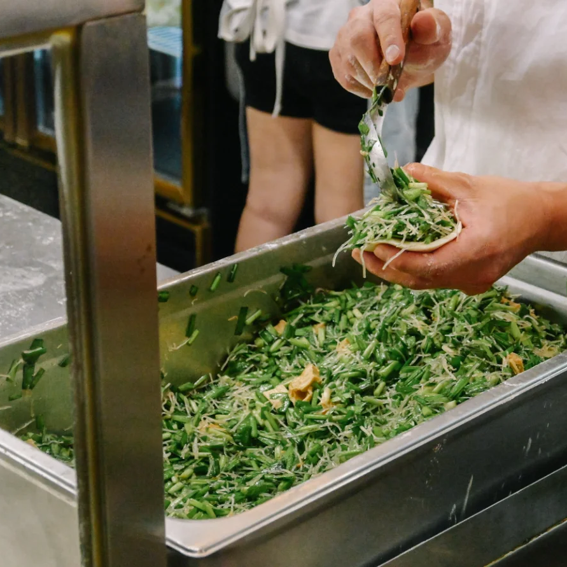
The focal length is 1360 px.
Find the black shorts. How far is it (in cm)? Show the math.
Position in the image: (300, 88)
Edges: (237, 58), (361, 115)
Size in pixels = sqrt((361 - 237)^2 + (115 - 58)^2) = 136 px
True size ≈ 32.0 cm
Distance from the camera = focal length * true size / size in pixels = 1360 * 32.0 / 136 = 320.0 cm
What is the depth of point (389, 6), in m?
1.784
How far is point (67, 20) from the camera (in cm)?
101.7
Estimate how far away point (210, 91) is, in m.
3.557
